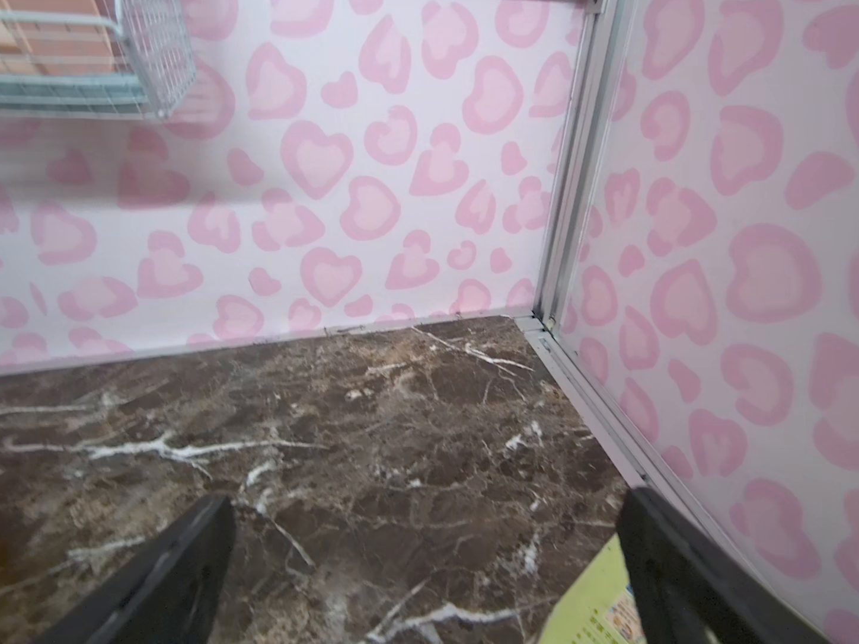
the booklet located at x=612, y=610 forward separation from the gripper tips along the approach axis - 7.7 centimeters
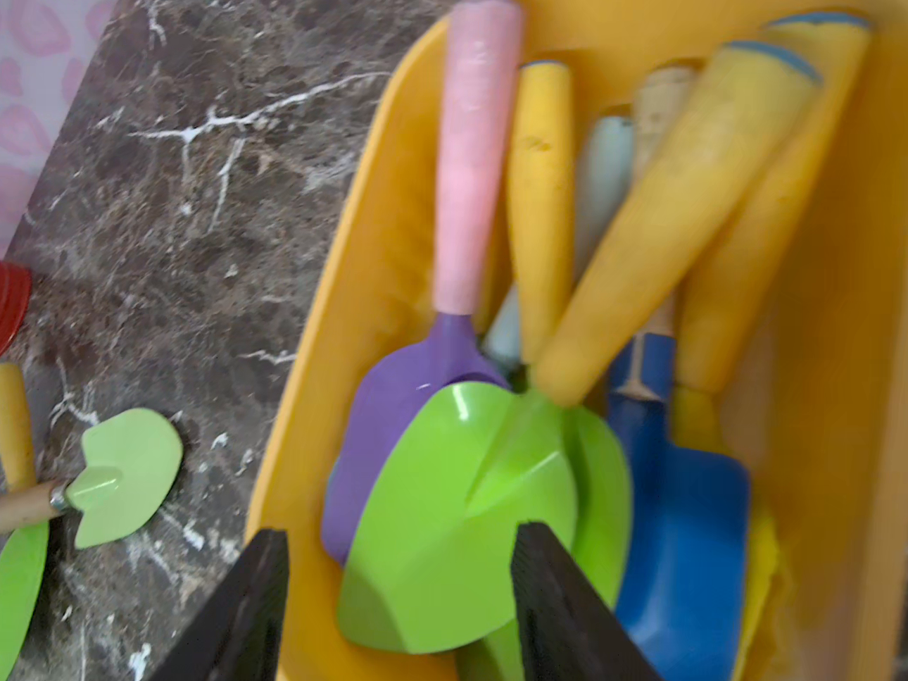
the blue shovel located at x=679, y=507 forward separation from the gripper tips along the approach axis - 3.9 centimeters
